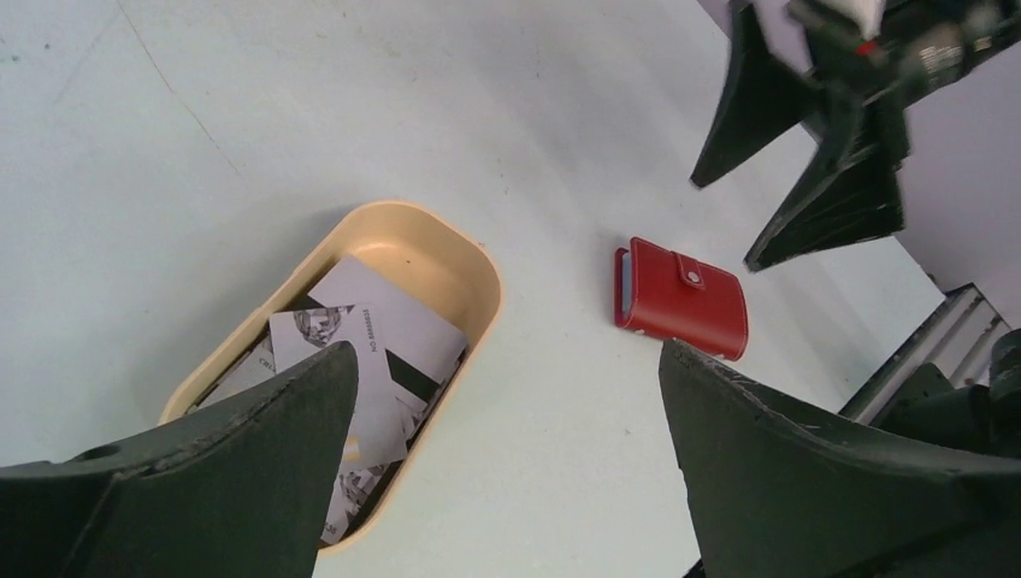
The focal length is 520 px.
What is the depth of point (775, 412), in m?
0.09
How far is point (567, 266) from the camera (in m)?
0.39
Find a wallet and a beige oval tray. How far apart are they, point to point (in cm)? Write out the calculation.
Wallet: pixel (678, 298), depth ≈ 38.5 cm
Beige oval tray: pixel (391, 234), depth ≈ 32.3 cm
Offset in the image plane ≈ 20.3 cm
Depth offset = 38.5 − 32.3 = 6.2 cm
Straight-line distance = √(offset in the image plane² + depth offset²) = √(20.3² + 6.2²) = 21.2 cm
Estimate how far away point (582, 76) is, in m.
0.52
